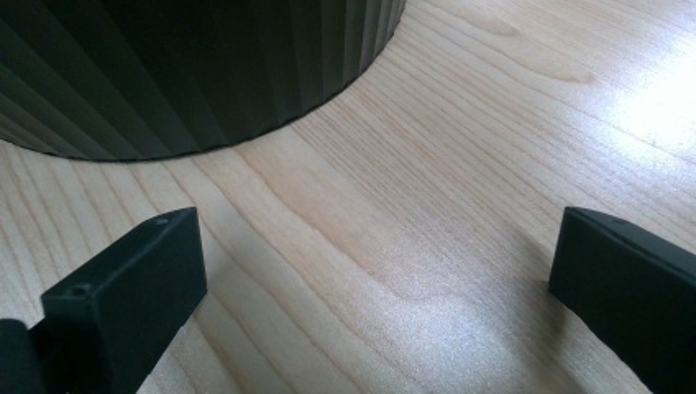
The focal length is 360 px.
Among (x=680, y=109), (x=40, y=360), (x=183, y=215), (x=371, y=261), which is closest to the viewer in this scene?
(x=40, y=360)

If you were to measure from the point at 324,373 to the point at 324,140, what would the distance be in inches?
2.70

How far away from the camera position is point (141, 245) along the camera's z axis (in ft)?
0.209

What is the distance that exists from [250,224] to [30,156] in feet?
0.258

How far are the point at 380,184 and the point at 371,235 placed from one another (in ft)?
0.055

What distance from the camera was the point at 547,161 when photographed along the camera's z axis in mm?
113

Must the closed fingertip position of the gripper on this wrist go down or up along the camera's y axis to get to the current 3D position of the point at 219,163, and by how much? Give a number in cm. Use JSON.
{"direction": "up", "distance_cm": 1.9}

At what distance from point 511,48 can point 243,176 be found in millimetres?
111

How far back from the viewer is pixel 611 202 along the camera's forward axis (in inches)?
4.16

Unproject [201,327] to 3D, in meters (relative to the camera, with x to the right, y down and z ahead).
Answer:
(-0.037, 0.033, 0.091)

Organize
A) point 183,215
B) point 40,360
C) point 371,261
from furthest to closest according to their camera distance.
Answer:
point 371,261 → point 183,215 → point 40,360

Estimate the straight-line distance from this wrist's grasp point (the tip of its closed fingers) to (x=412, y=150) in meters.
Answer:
0.027

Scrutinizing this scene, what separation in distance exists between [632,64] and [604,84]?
1.7cm

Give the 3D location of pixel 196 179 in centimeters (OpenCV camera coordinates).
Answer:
(-4.6, -0.6, 11.0)

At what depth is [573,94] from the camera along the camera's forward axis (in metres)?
0.125

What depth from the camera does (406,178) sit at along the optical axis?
11.0 centimetres

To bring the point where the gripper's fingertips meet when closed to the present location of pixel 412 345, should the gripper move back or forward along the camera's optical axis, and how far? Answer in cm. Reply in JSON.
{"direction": "back", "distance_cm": 2.4}

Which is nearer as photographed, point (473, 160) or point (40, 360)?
point (40, 360)

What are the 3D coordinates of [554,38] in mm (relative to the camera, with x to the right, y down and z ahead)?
(81, -62, 138)

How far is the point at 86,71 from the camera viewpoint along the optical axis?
0.079 meters

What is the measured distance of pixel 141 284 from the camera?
2.39 inches

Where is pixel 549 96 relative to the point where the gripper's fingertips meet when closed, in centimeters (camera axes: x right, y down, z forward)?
(6.3, -4.4, 1.2)

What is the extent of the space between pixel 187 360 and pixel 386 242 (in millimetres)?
59

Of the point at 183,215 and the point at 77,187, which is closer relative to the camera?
the point at 183,215

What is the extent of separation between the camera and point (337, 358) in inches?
3.43

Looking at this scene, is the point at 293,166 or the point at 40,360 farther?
the point at 293,166

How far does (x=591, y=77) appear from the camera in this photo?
0.128 meters
